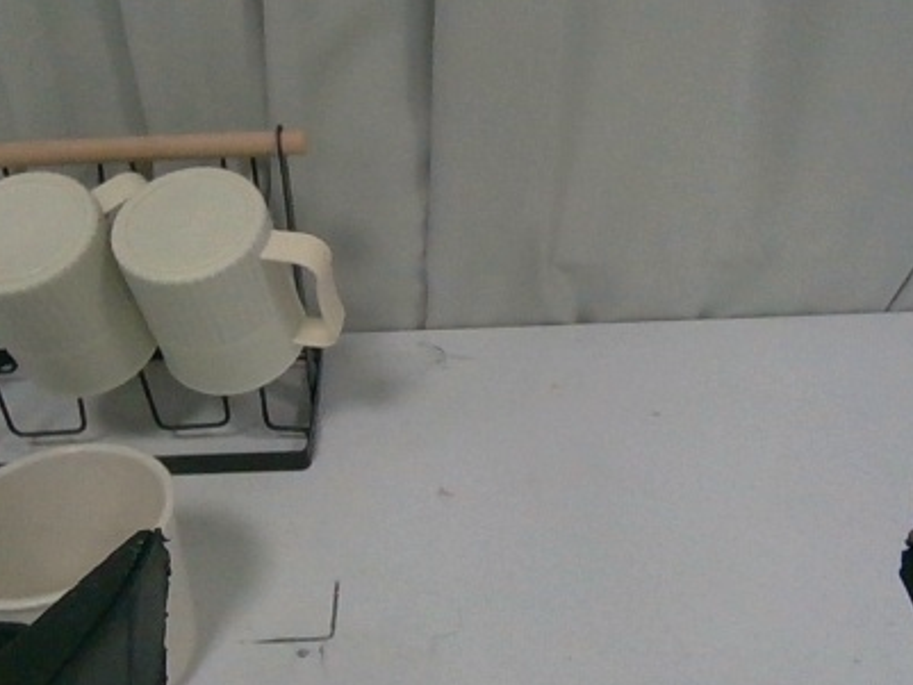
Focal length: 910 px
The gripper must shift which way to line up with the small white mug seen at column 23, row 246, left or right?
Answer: left
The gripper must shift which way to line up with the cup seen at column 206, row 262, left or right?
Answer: left
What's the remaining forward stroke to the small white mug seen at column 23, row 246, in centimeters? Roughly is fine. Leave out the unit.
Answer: 31
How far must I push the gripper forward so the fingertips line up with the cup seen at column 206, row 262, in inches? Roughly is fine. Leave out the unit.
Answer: 12
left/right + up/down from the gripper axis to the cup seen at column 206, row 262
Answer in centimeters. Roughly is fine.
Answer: left by 11, then down by 11
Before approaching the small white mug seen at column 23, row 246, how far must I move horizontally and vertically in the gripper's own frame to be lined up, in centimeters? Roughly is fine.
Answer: left by 20, then down by 11
